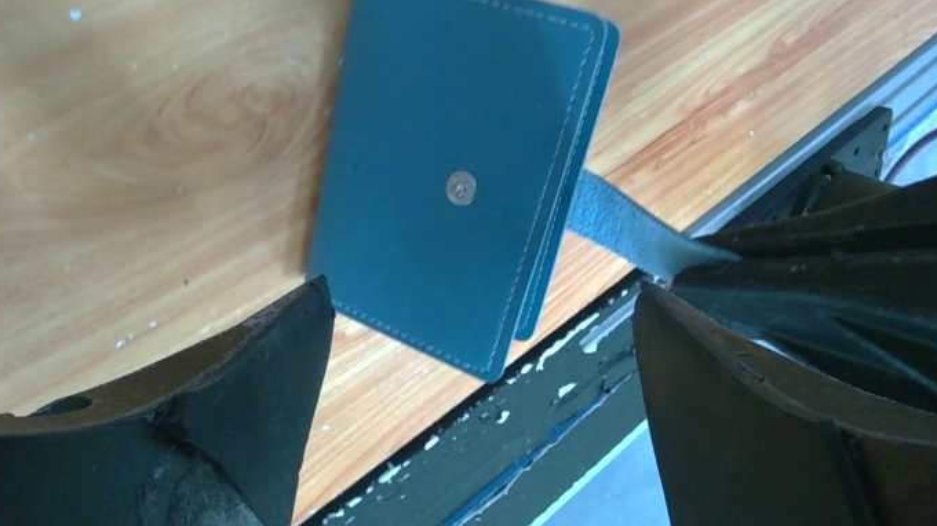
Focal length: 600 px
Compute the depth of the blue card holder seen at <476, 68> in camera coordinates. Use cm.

About 15.8cm.

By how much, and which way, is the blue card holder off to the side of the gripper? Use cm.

0.2cm left.

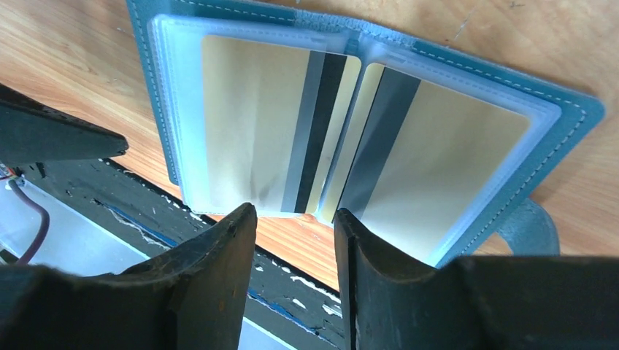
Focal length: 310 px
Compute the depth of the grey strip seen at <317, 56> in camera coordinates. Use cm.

About 11.1cm.

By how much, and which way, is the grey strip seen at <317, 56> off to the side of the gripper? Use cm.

1.0cm right.

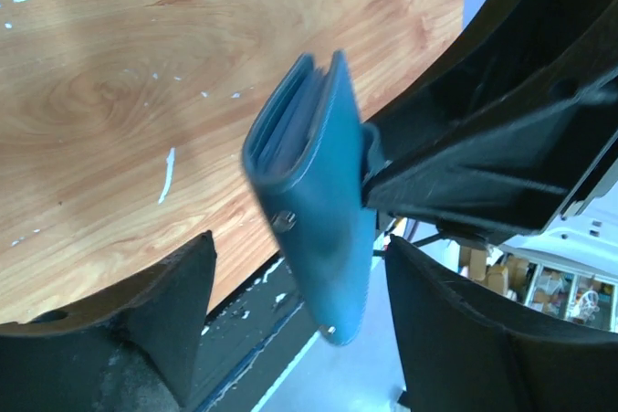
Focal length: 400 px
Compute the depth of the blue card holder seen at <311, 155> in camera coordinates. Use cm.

About 11.0cm.

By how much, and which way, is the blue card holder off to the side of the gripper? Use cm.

0.4cm right.

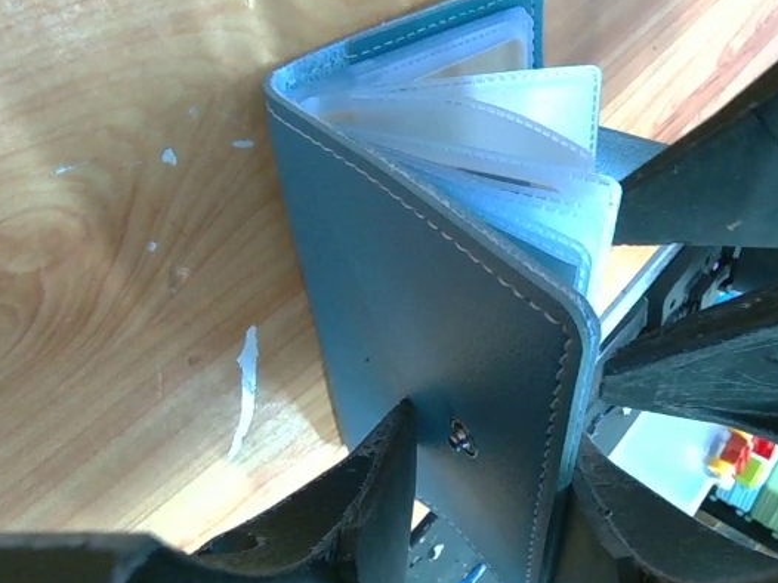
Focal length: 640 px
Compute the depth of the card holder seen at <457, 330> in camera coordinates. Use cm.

About 10.1cm.

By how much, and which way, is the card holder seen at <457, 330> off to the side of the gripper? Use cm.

0.3cm left.

